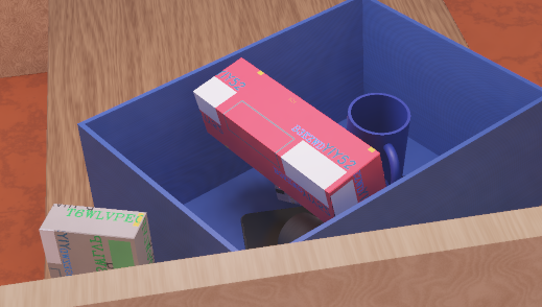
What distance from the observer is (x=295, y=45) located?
1328mm

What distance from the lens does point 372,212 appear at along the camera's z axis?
106.3 cm

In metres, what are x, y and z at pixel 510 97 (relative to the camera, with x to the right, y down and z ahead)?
(0.262, -0.061, 1.225)

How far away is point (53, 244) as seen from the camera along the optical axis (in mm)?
1043

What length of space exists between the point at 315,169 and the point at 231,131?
5.27 inches

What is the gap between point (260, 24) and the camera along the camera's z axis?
1657 mm

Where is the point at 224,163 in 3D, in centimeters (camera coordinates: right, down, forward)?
(-5.6, 1.2, 134.2)

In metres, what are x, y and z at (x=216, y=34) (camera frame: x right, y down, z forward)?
(-0.079, -0.172, 1.641)

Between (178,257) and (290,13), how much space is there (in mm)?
654

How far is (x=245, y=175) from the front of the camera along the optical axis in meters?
1.367

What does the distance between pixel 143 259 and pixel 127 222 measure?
40 millimetres

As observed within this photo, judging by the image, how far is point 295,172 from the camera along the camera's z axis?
1.120m

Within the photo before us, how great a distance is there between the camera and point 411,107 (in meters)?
1.378

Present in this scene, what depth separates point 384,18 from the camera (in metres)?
1.347

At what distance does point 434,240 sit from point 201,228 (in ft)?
1.820

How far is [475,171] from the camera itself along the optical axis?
114.7 cm
